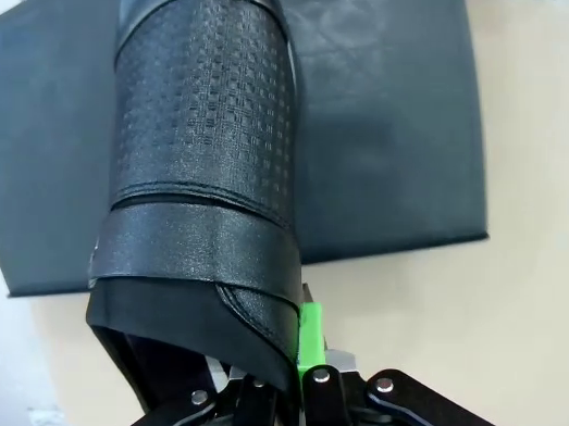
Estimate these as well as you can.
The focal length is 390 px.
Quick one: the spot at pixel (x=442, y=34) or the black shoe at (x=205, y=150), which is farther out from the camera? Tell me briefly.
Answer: Looks like the spot at pixel (x=442, y=34).
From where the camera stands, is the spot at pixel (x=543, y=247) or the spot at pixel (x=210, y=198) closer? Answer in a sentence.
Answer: The spot at pixel (x=210, y=198) is in front.
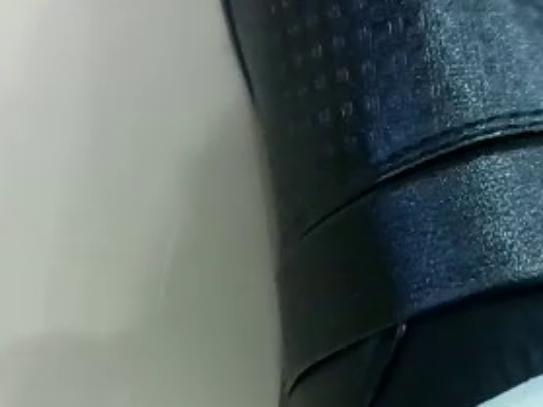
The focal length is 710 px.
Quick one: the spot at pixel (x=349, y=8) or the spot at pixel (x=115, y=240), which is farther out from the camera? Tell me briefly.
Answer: Looks like the spot at pixel (x=115, y=240).
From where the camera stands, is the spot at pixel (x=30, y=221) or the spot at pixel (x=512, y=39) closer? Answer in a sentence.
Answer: The spot at pixel (x=512, y=39) is in front.
